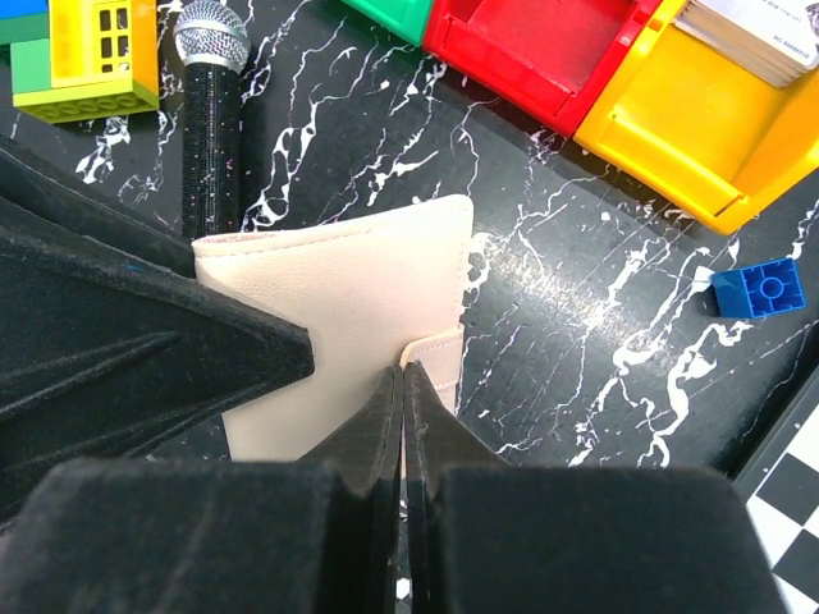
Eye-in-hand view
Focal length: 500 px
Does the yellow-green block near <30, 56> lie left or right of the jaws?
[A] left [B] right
A
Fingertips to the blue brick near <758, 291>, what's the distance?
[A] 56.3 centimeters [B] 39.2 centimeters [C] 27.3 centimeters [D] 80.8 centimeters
C
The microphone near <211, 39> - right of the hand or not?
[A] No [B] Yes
A
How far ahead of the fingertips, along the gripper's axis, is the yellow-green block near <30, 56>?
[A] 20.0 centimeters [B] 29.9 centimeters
B
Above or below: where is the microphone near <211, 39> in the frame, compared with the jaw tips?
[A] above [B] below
A
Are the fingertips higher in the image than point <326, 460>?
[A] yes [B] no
A
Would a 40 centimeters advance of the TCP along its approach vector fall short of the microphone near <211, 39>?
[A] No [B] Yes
A
